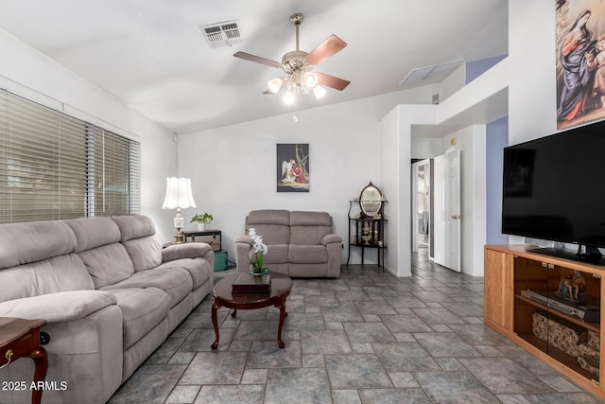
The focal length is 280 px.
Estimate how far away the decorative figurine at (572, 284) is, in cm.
192.8
